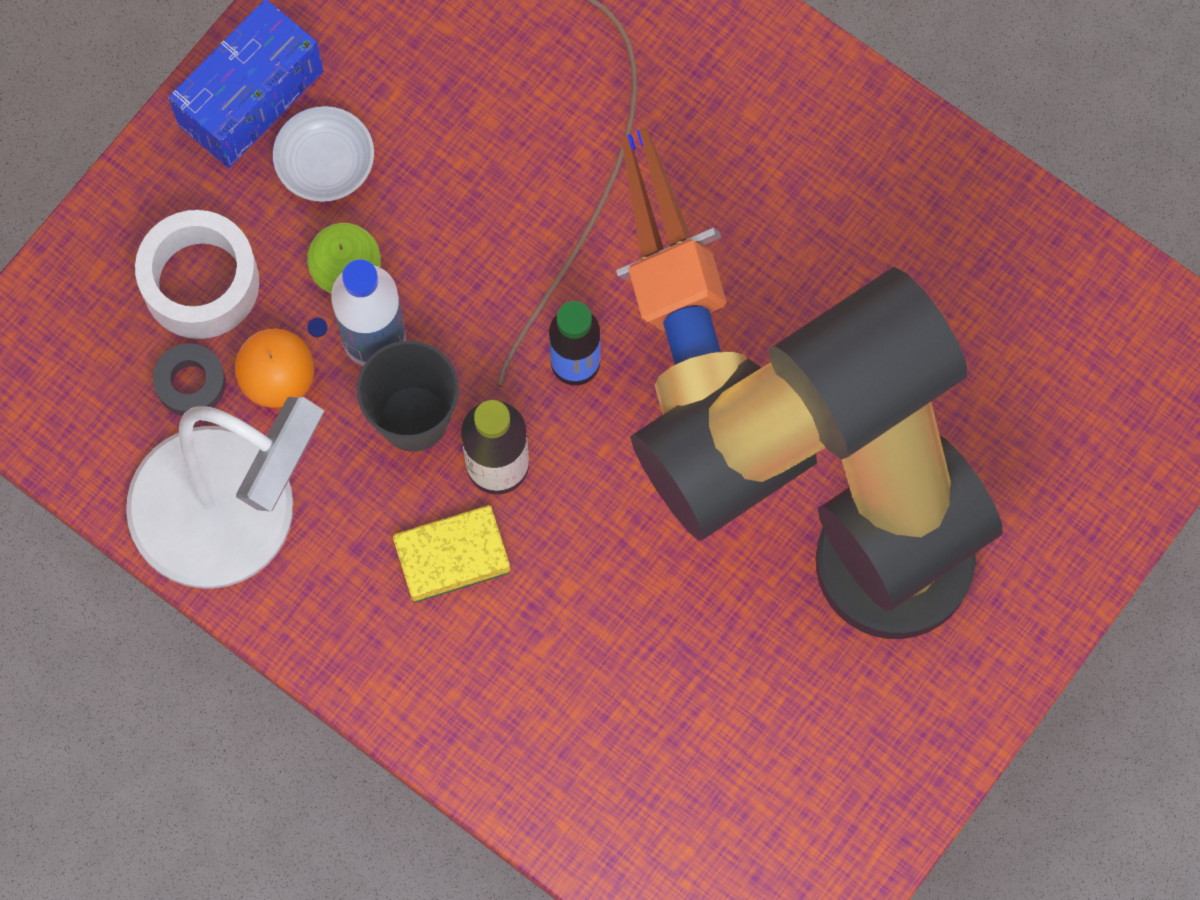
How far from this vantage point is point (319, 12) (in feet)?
9.57

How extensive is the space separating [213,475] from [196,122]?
31.9 centimetres

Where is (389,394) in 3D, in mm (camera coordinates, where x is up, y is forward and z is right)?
(50, 2808, -188)

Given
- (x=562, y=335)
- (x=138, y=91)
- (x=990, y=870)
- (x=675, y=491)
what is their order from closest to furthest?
1. (x=675, y=491)
2. (x=562, y=335)
3. (x=990, y=870)
4. (x=138, y=91)

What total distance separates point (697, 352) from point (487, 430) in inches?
7.70

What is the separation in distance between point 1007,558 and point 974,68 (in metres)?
0.99

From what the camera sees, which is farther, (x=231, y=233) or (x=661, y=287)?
(x=231, y=233)

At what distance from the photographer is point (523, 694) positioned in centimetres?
274.6

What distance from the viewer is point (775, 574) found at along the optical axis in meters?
2.77

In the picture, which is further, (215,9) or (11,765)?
(215,9)

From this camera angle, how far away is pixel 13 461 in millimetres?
2802

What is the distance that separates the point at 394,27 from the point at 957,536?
74.6 centimetres

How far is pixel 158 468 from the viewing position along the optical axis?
2782 mm

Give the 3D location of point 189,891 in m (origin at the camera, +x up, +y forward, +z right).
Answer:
(-0.472, 3.353, -0.439)

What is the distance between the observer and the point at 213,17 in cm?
362.1

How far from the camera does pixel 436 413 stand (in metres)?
2.81

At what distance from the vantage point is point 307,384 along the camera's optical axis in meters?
2.78

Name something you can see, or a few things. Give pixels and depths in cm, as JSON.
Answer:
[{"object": "sponge", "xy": [451, 554], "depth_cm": 275.0}]
